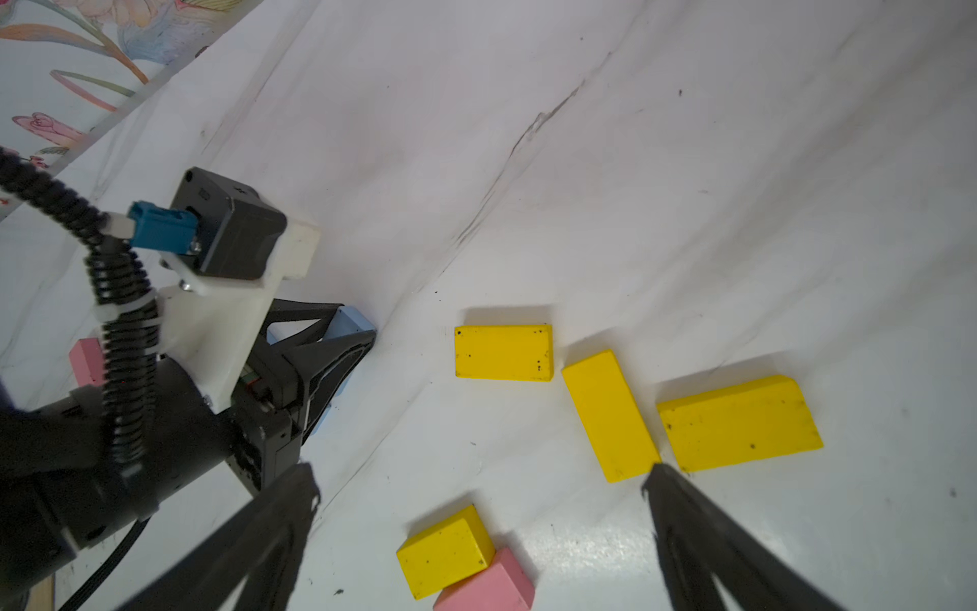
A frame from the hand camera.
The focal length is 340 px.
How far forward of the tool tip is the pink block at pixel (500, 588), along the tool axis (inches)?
The pink block at pixel (500, 588): 1.8 in.
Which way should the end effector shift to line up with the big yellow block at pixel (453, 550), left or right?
The answer is left.
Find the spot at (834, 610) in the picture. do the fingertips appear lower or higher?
In the picture, the fingertips appear higher than the spot at (834, 610).
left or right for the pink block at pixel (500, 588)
Right, as far as I can tell.
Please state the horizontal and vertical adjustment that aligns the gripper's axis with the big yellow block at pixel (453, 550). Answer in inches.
Aligning the claw with the big yellow block at pixel (453, 550) in the gripper's frame takes 0.6 in to the left and 5.7 in down.
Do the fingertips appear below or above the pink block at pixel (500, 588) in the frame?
The fingertips appear above the pink block at pixel (500, 588) in the frame.
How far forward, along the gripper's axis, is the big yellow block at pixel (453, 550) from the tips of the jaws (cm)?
The big yellow block at pixel (453, 550) is 6.3 cm ahead.
